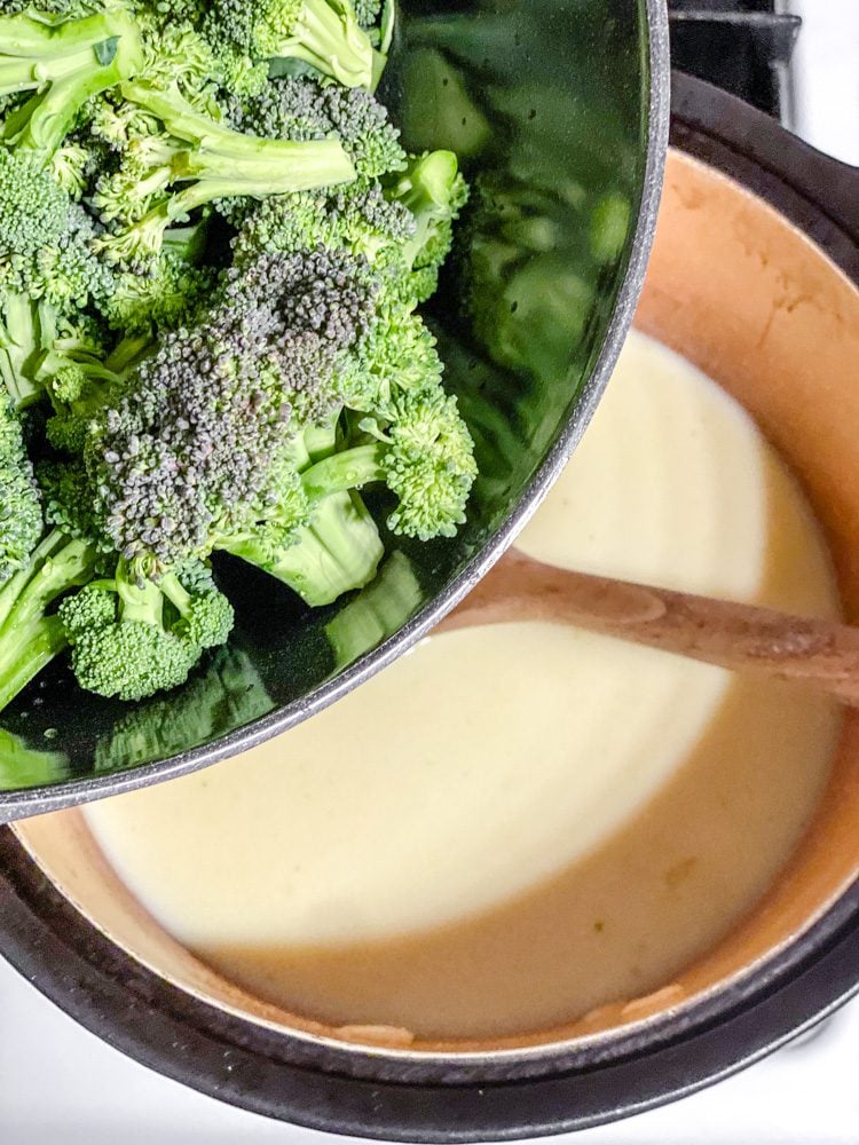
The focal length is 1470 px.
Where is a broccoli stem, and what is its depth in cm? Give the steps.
Location: (241, 151)
Edges: (121, 89), (351, 181)
Span in the image = √((351 − 121)² + (181 − 89)²) = 248 px
Actual span ≈ 4.9 cm
Depth = focal length × actual span / span in the image = 1470 × 4.9 / 248 = 29.0 cm
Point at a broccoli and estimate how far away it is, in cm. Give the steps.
Location: (226, 412)
Edges: (123, 554), (343, 254)
Span in the image = √((343 − 123)² + (554 − 254)²) = 372 px
Actual span ≈ 7.2 cm
Depth = focal length × actual span / span in the image = 1470 × 7.2 / 372 = 28.5 cm
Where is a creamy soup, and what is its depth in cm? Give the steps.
Location: (521, 771)
Edges: (252, 988), (813, 524)
Span in the image = √((813 − 252)² + (988 − 524)²) = 728 px
Actual span ≈ 19.2 cm
Depth = focal length × actual span / span in the image = 1470 × 19.2 / 728 = 38.8 cm
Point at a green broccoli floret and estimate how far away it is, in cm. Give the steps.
Location: (198, 173)
Edges: (93, 198), (338, 141)
Span in the image = √((338 − 93)² + (198 − 141)²) = 252 px
Actual span ≈ 5.0 cm
Depth = focal length × actual span / span in the image = 1470 × 5.0 / 252 = 29.2 cm
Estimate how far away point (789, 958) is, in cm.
32.1
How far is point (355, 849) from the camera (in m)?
0.381
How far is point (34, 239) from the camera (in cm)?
28.7
